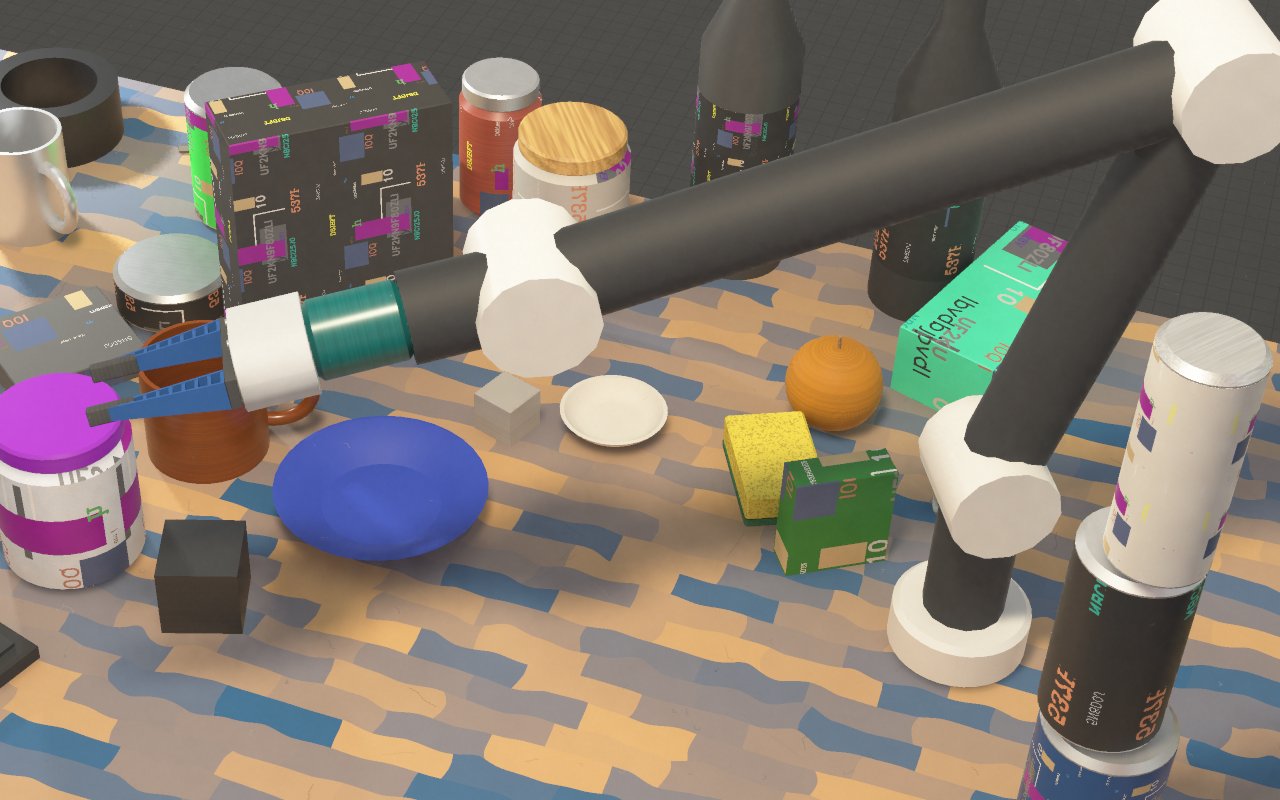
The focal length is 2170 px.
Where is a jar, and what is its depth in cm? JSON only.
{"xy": [66, 484], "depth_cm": 131.8}
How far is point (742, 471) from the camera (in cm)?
145.9
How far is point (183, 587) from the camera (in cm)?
133.1
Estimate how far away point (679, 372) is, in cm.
157.8
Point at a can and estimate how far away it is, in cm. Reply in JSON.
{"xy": [169, 281], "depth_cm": 157.4}
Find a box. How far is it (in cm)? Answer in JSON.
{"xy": [64, 338], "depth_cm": 153.6}
